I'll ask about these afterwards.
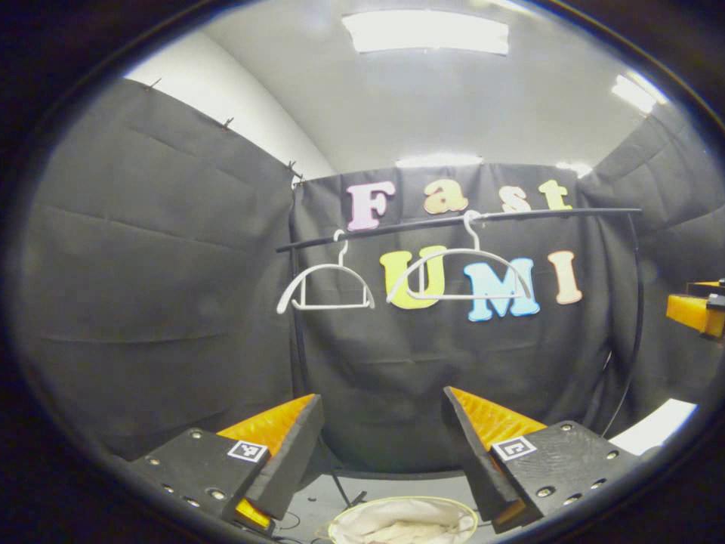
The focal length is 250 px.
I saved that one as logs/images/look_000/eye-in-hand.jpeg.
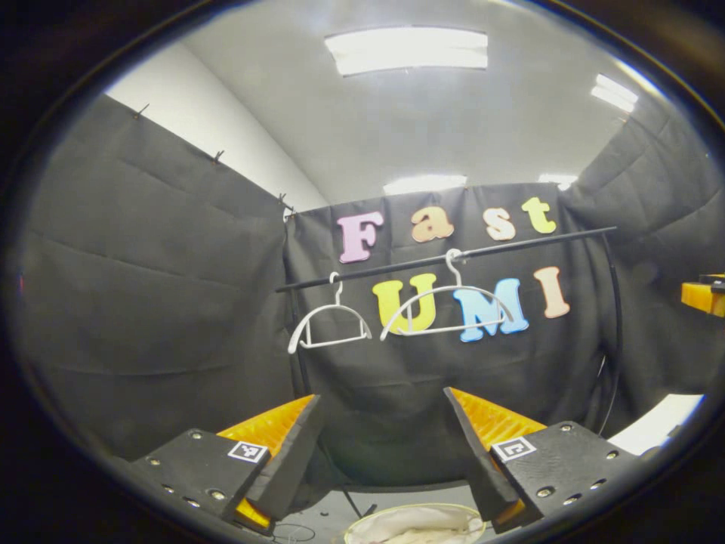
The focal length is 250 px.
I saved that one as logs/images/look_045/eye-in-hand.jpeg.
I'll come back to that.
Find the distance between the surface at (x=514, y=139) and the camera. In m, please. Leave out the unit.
2.00
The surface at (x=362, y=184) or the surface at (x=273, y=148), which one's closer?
surface at (x=273, y=148)
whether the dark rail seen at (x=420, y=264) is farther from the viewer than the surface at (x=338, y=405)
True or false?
false
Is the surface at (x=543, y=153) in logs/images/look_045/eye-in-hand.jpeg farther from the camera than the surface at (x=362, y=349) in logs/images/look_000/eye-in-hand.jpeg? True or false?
true
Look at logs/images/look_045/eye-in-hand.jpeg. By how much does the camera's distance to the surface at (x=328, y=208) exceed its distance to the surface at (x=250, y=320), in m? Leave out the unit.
0.49
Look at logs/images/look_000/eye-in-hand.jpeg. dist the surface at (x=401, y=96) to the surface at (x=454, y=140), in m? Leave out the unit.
0.95
